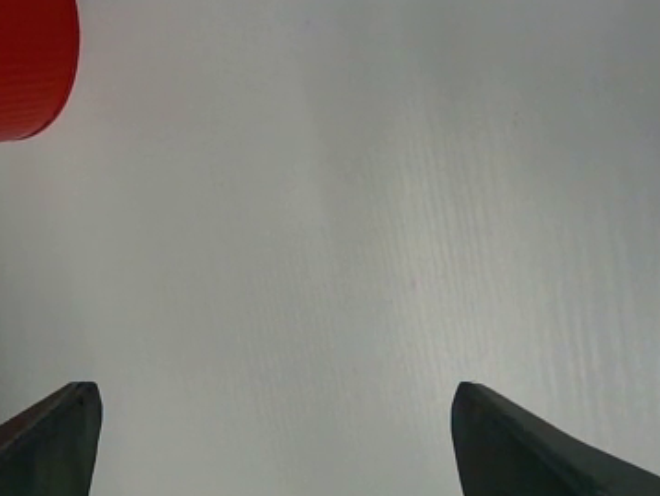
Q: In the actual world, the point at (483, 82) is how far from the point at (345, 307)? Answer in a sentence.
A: The vector from the point at (483, 82) to the point at (345, 307) has a length of 0.097 m.
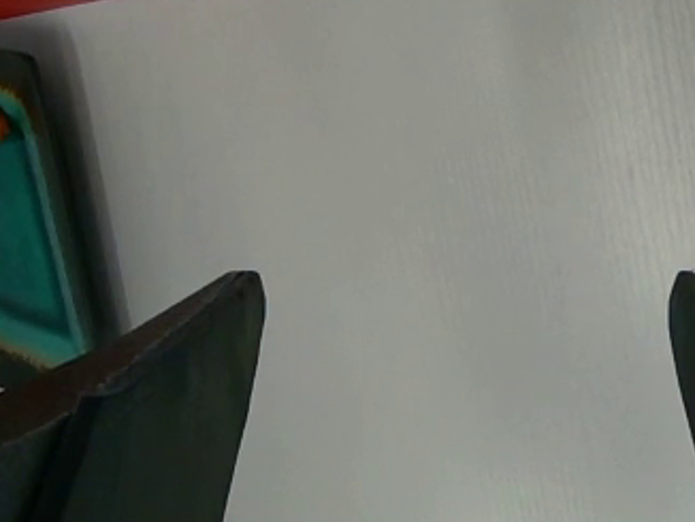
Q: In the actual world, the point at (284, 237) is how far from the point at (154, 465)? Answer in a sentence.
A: The vector from the point at (284, 237) to the point at (154, 465) has a length of 0.243 m.
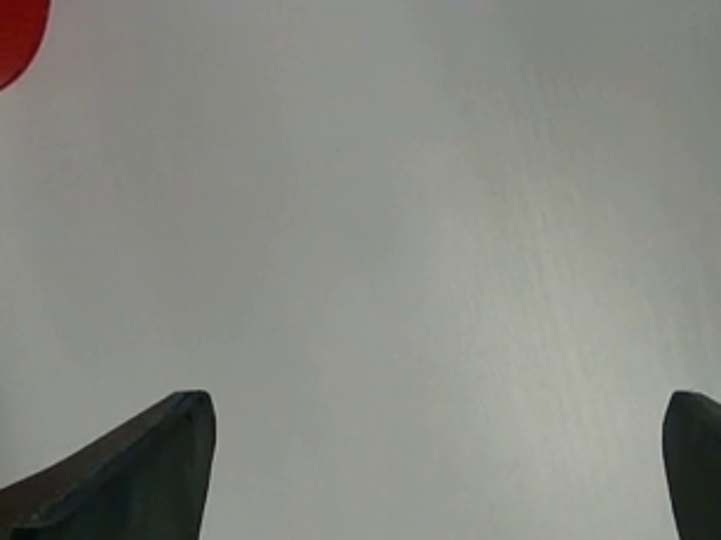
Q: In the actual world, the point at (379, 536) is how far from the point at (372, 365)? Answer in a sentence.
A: The vector from the point at (379, 536) to the point at (372, 365) has a length of 0.072 m.
